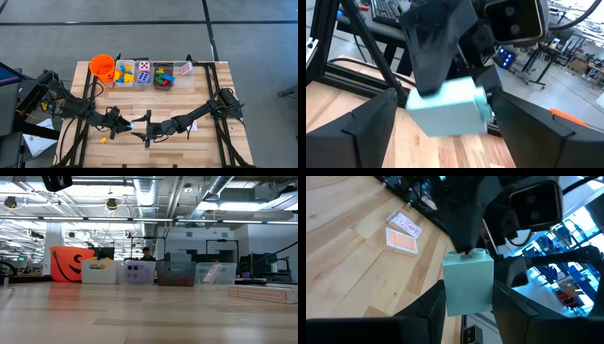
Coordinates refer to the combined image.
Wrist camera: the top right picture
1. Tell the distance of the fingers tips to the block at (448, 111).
0.5 in.
